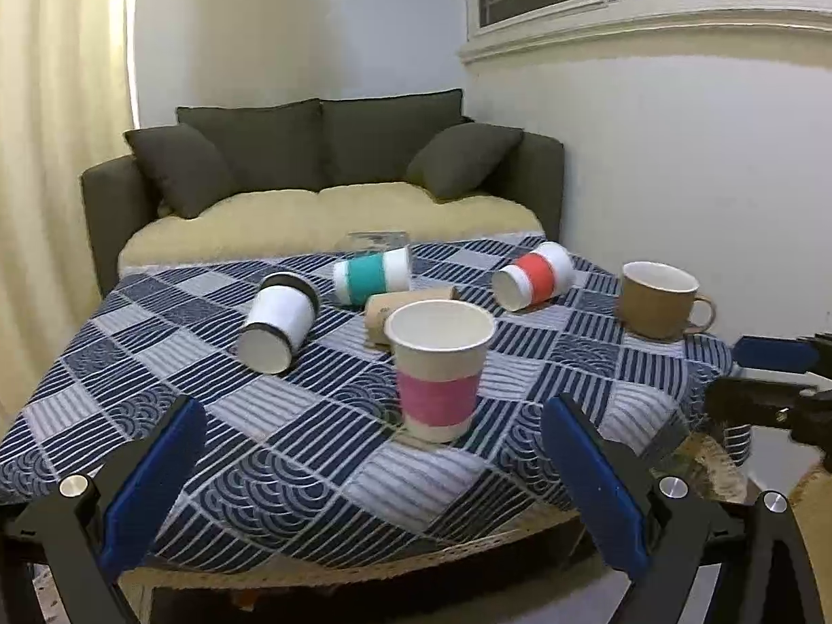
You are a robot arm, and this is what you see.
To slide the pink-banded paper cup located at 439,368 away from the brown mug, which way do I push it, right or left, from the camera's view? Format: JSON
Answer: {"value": "left"}
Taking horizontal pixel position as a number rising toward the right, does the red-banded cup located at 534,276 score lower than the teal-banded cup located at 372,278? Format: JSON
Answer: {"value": "no"}
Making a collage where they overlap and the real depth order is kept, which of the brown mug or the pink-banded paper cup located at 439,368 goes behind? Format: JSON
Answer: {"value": "the brown mug"}
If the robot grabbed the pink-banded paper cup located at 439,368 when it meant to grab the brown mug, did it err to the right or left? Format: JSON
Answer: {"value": "left"}
